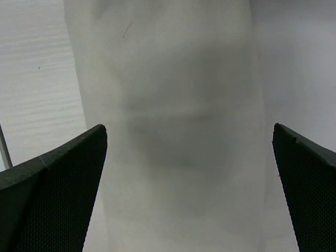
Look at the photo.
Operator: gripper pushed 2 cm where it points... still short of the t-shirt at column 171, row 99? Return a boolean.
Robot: true
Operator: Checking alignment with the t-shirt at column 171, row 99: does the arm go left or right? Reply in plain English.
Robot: I'd say left.
